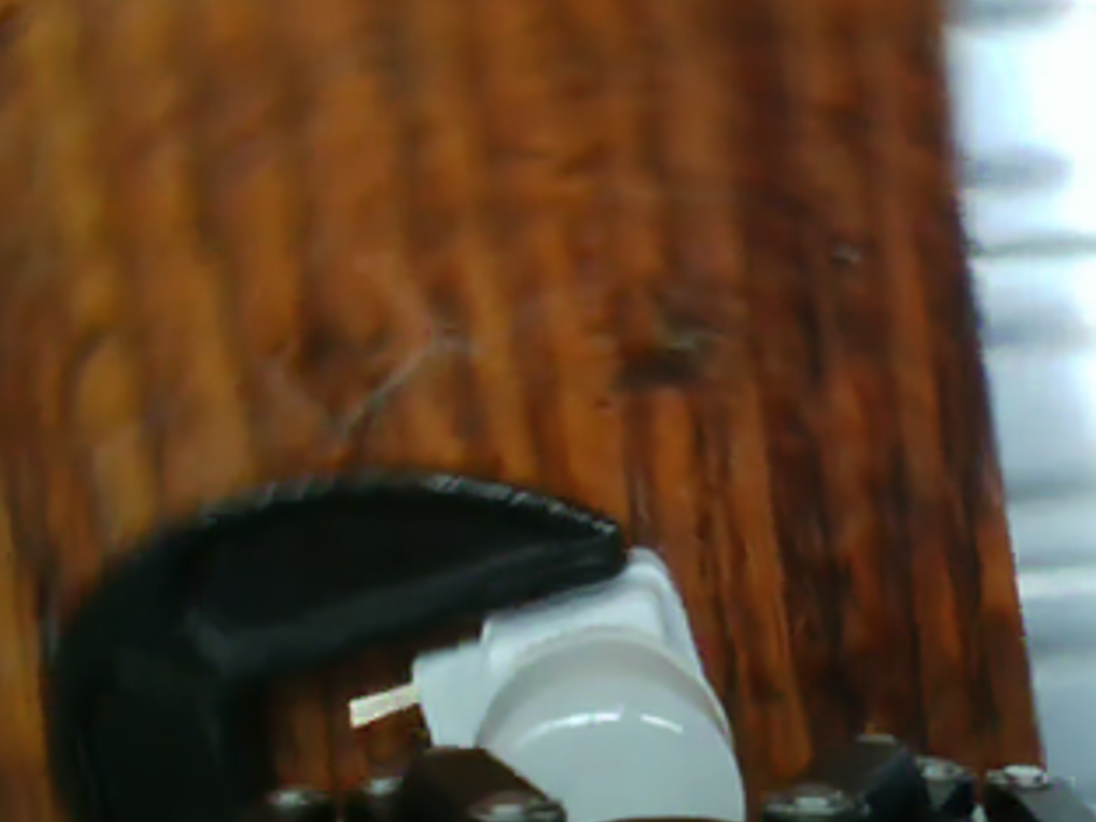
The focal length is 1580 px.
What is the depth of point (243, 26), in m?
0.36
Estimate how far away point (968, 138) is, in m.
0.38
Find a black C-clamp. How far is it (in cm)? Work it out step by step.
Pixel: (320, 568)
Opposite edges: (56, 786), (486, 483)
Apparent size = √((486 − 56)² + (786 − 483)²) = 526 px
Physical size ≈ 12.2 cm
Depth = focal length × physical size / apparent size = 1580 × 12.2 / 526 = 36.6 cm
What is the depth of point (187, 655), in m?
0.36
